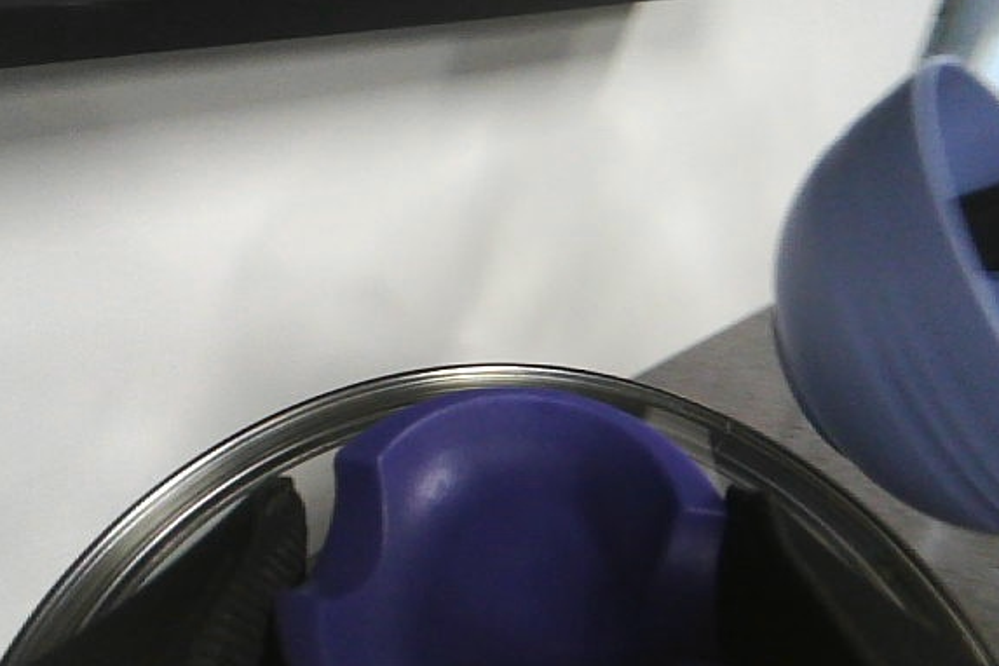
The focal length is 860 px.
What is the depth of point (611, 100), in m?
0.475
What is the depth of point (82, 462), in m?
0.346
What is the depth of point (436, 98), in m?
0.386
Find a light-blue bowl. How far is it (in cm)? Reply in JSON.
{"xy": [926, 361], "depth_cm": 21.3}
